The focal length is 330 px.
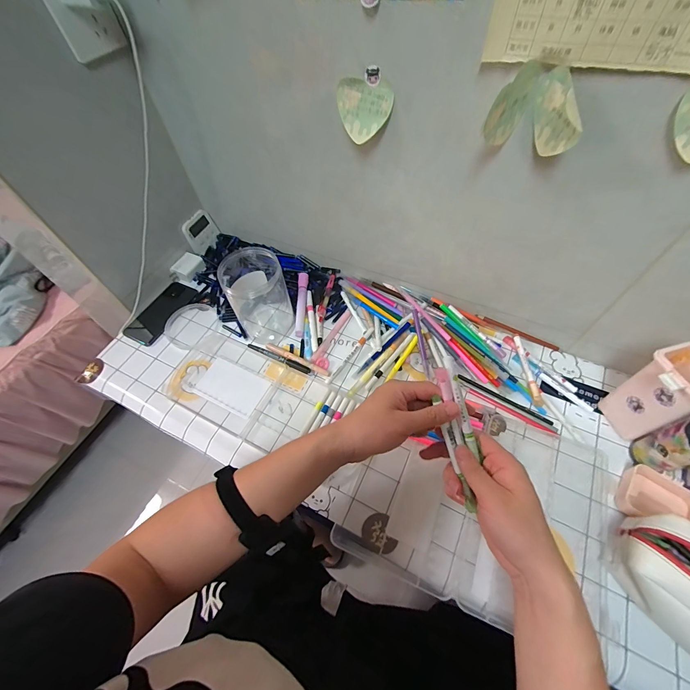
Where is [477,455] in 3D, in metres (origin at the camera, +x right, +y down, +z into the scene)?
(0.146, 0.122, 0.362)

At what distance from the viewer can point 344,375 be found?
1.881ft

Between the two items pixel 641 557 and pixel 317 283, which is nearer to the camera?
pixel 641 557

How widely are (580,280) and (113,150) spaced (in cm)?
94.9

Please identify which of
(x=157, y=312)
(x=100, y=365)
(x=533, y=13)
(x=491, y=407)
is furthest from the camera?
(x=157, y=312)

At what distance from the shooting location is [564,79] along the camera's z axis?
30.1cm

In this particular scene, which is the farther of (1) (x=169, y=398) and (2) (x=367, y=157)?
(1) (x=169, y=398)

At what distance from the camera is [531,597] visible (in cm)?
29.9

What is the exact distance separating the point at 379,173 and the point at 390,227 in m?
0.107

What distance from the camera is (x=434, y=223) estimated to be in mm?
498

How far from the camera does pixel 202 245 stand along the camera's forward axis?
736mm

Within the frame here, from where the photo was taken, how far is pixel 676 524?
14.61 inches

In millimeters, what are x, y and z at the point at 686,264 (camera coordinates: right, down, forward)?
(407, -95, 389)

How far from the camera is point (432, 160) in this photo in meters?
0.424

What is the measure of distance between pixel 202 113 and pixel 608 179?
0.589 metres

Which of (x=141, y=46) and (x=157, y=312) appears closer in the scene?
(x=141, y=46)

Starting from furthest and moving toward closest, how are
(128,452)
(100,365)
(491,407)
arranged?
(128,452) > (100,365) > (491,407)

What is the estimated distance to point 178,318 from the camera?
2.142ft

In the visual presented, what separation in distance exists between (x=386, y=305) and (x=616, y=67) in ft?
1.364

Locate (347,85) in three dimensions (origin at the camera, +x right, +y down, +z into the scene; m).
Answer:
(0.003, -0.312, 0.393)

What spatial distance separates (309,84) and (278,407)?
46.9 centimetres

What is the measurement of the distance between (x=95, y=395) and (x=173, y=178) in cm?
85.9

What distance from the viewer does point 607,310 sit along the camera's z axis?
482mm
